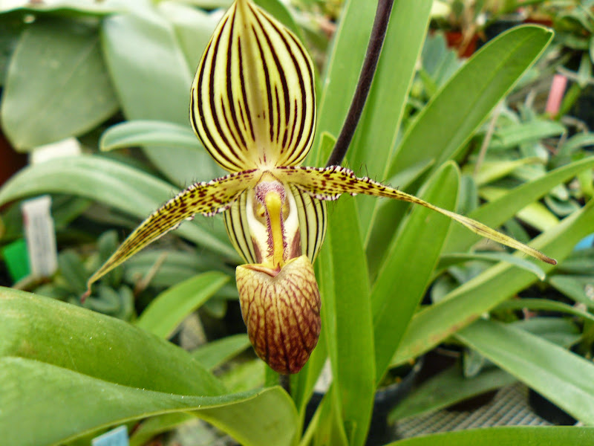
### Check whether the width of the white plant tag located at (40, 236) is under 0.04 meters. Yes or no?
Yes

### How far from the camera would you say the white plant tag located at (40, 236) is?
43.0 centimeters

